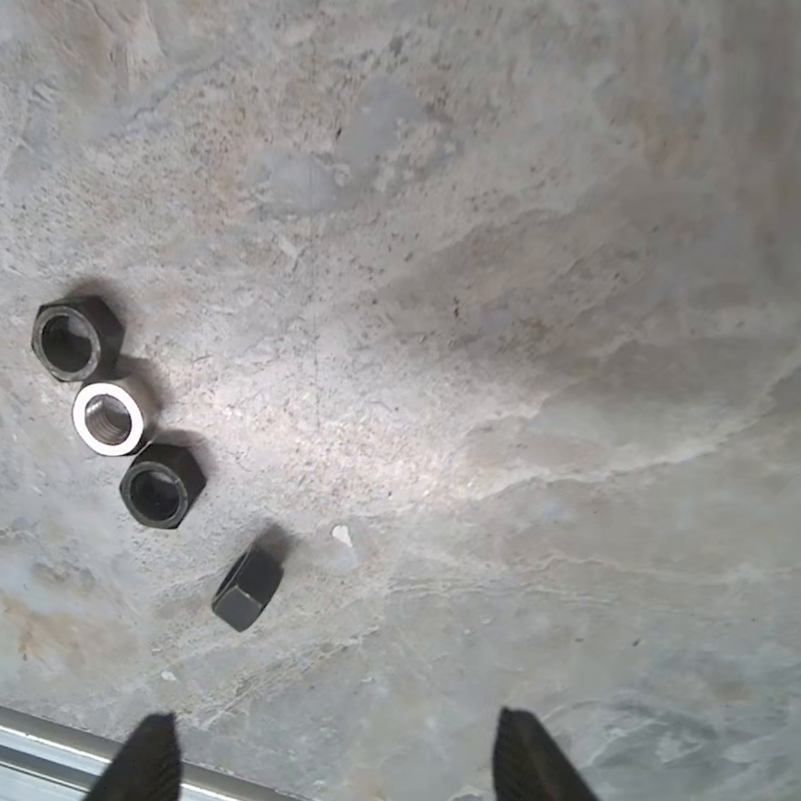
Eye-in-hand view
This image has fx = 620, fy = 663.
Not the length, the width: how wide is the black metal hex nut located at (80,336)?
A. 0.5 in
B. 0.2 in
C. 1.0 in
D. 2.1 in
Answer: C
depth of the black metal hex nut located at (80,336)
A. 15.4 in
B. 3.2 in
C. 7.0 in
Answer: C
